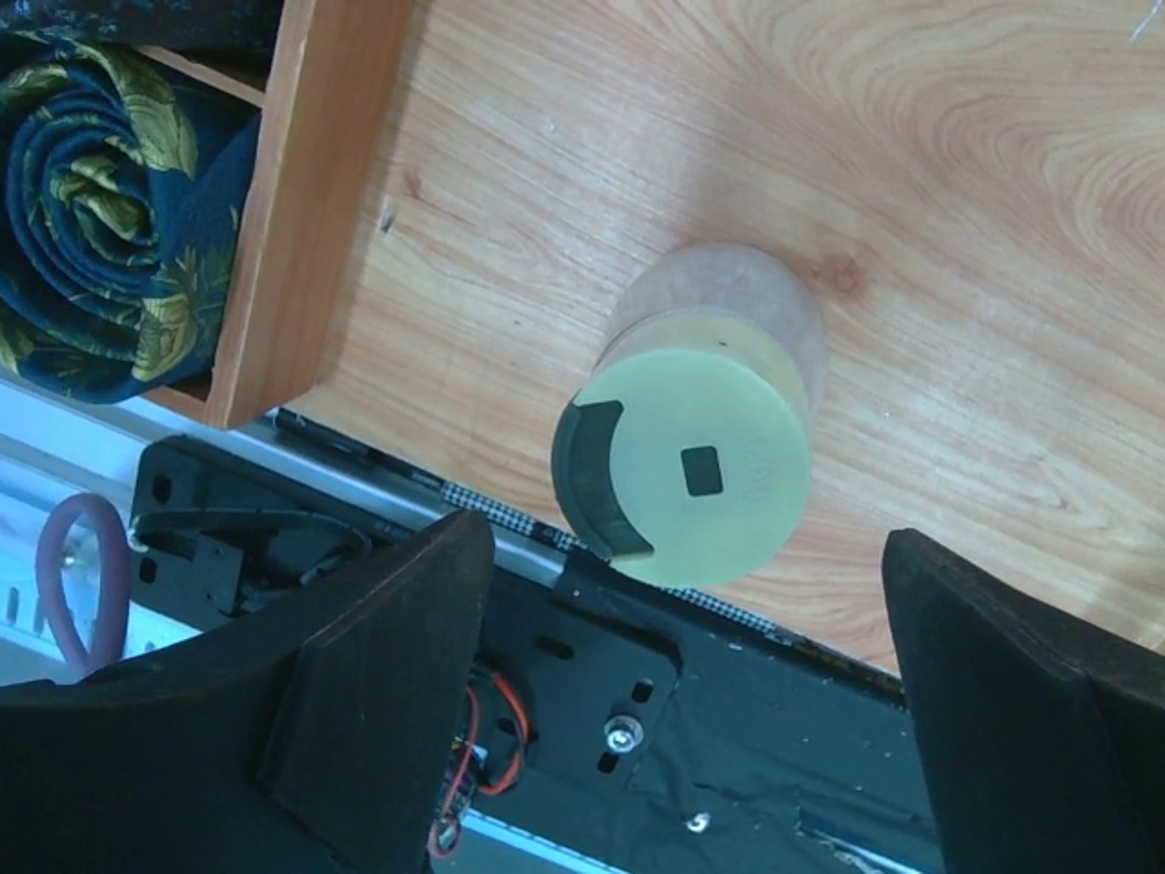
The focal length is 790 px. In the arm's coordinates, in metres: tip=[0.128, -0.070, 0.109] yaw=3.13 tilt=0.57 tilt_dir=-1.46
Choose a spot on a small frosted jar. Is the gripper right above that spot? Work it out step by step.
Small frosted jar: at (683, 447)
Going straight down, the gripper lands at: (681, 543)
Offset right in the picture ≈ 0.001 m
Offset up in the picture ≈ 0.021 m
Picture right, in the arm's axes = (cos(yaw), sin(yaw)) = (cos(3.13), sin(3.13)) = (-1.000, 0.012)
Picture up, in the arm's axes = (-sin(yaw), cos(yaw)) = (-0.012, -1.000)
Move = offset right × picture right + offset up × picture up = 0.001 × (-1.000, 0.012) + 0.021 × (-0.012, -1.000) = (-0.001, -0.021) m
New position = tip + move = (0.128, -0.070) + (-0.001, -0.021) = (0.127, -0.091) m
Distance to move = √((-0.001)² + (-0.021)²) = 0.021 m
Lined up (within 0.02 m)? 0.021 ≥ 0.02, so no
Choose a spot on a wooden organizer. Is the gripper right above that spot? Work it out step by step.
Wooden organizer: at (328, 201)
Going straight down, the gripper lands at: (681, 543)
Offset right in the picture ≈ -0.108 m
Offset up in the picture ≈ 0.061 m
Picture right, in the arm's axes = (cos(yaw), sin(yaw)) = (cos(3.13), sin(3.13)) = (-1.000, 0.012)
Picture up, in the arm's axes = (-sin(yaw), cos(yaw)) = (-0.012, -1.000)
Move = offset right × picture right + offset up × picture up = -0.108 × (-1.000, 0.012) + 0.061 × (-0.012, -1.000) = (0.107, -0.062) m
New position = tip + move = (0.128, -0.070) + (0.107, -0.062) = (0.235, -0.132) m
Distance to move = √(0.107² + (-0.062)²) = 0.124 m
Lined up (within 0.02 m)? 0.124 ≥ 0.02, so no
